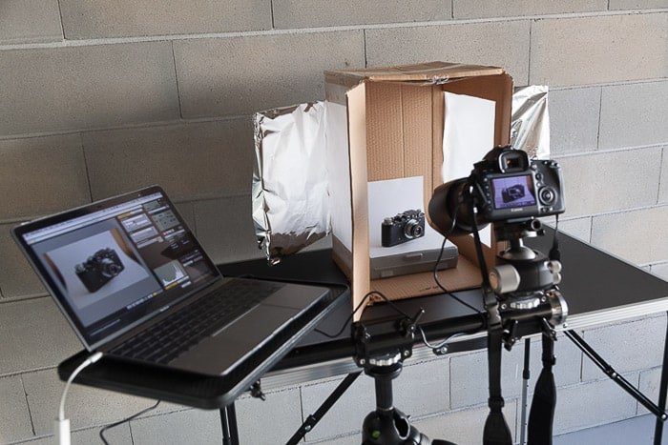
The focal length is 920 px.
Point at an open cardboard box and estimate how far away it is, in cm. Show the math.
Location: (398, 150)
Edge pixels: (358, 317), (417, 66)
Size in pixels = √((417 - 358)² + (317 - 66)²) = 258 px
Actual size ≈ 48.7 cm
Depth = focal length · actual size / size in pixels = 920 · 48.7 / 258 = 173.7 cm
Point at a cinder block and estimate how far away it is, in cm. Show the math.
Location: (260, 70)
Edge pixels: (179, 84), (363, 51)
Size in pixels = √((363 - 179)² + (84 - 51)²) = 187 px
Actual size ≈ 40.1 cm
Depth = focal length · actual size / size in pixels = 920 · 40.1 / 187 = 197.3 cm
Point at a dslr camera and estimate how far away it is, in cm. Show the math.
Location: (517, 186)
Edge pixels: (471, 177), (563, 193)
Size in pixels = √((563 - 471)² + (193 - 177)²) = 93 px
Actual size ≈ 15.1 cm
Depth = focal length · actual size / size in pixels = 920 · 15.1 / 93 = 149.4 cm
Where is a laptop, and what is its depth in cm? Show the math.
Location: (156, 286)
Edge pixels: (12, 232), (293, 326)
Size in pixels = √((293 - 12)² + (326 - 232)²) = 296 px
Actual size ≈ 46.8 cm
Depth = focal length · actual size / size in pixels = 920 · 46.8 / 296 = 145.5 cm
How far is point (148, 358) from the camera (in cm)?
133.5
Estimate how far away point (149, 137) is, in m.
1.948
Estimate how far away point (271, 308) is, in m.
1.477
